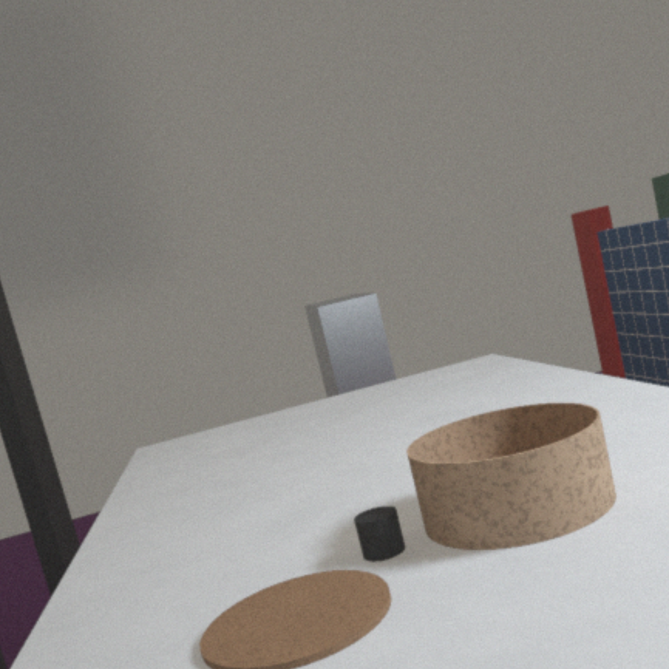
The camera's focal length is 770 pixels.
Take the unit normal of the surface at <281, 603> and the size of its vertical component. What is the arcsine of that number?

roughly 90 deg

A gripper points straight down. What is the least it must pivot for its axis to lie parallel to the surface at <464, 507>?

roughly 0 deg

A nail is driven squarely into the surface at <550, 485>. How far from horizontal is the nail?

roughly 0 deg

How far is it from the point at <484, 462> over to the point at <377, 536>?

roughly 78 millimetres

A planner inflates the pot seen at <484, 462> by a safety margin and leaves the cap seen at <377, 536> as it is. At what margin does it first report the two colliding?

roughly 15 millimetres

